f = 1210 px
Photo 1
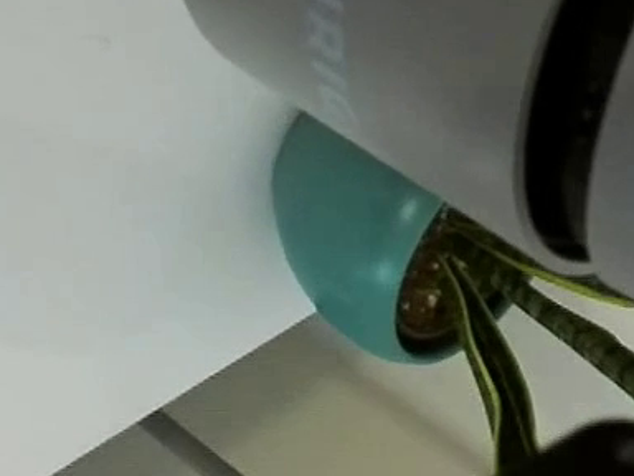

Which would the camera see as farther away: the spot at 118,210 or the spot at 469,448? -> spot at 469,448
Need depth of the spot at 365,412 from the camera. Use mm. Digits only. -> 1358
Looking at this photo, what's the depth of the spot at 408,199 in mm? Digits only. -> 550
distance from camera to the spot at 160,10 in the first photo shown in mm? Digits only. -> 511
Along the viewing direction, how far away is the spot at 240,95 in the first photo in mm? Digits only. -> 571
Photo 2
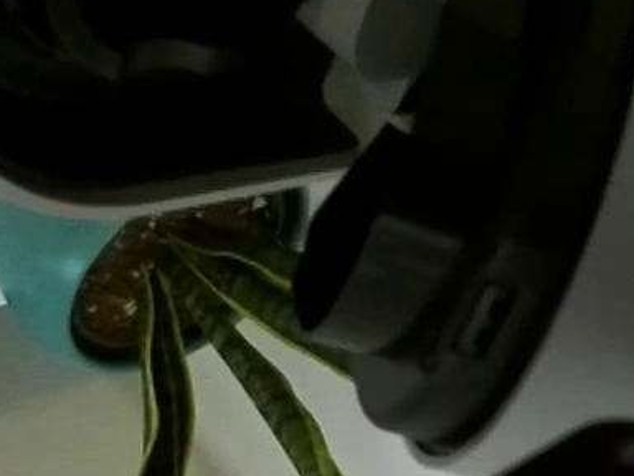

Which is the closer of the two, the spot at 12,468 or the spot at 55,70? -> spot at 55,70
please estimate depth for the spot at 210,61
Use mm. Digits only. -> 246
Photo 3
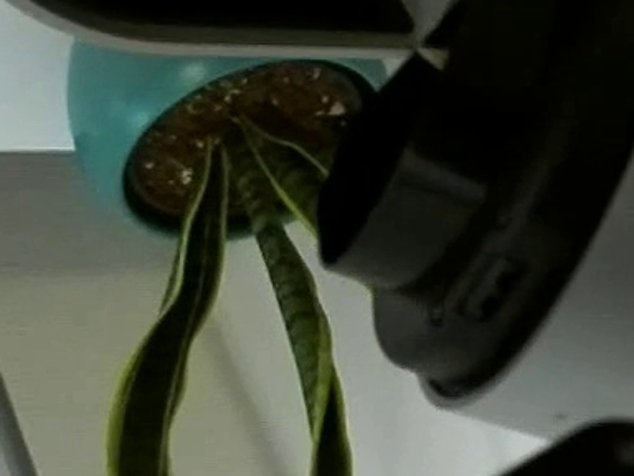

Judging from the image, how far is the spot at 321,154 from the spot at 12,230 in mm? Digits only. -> 890
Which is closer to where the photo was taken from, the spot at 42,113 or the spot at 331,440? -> spot at 331,440
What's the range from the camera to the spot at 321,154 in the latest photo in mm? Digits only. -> 560
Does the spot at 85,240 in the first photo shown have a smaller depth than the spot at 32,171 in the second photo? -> No
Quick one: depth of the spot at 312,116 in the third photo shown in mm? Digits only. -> 589
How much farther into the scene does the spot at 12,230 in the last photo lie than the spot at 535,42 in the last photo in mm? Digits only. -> 1214
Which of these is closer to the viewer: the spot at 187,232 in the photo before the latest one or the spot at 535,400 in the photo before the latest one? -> spot at 535,400 in the photo before the latest one
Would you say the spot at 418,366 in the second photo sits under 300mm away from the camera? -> Yes
